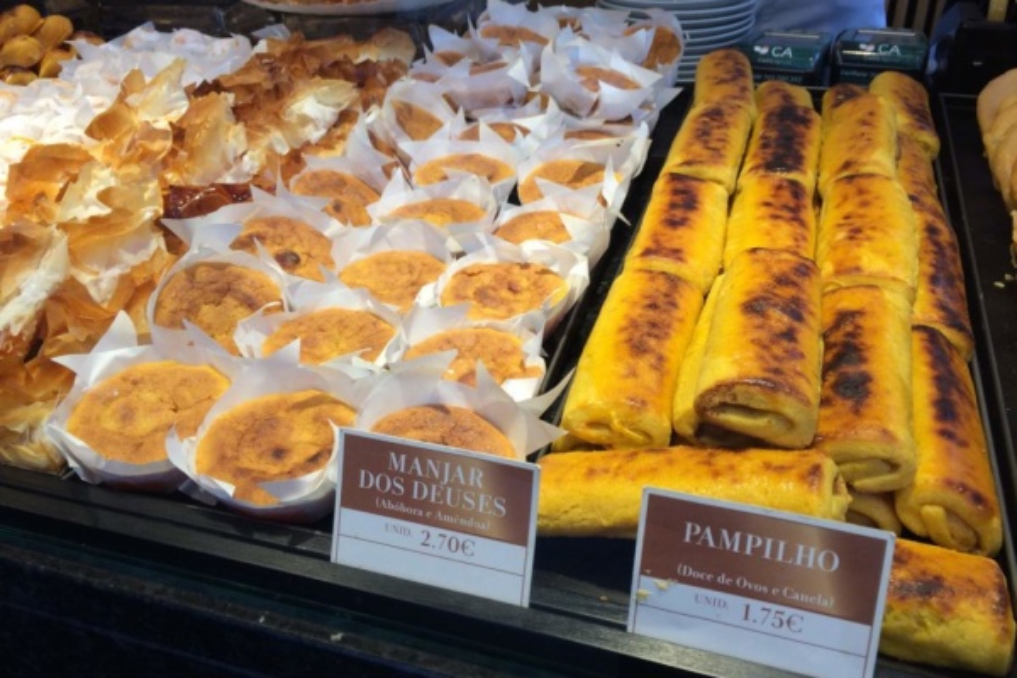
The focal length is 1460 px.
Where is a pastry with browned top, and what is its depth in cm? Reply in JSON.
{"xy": [144, 409], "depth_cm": 64.8}
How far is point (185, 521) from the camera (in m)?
0.603
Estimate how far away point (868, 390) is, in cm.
60.0
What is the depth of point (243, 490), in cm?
60.1
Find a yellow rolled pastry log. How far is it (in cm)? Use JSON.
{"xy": [680, 470], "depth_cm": 57.8}
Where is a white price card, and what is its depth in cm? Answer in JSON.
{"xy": [436, 516], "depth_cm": 54.2}
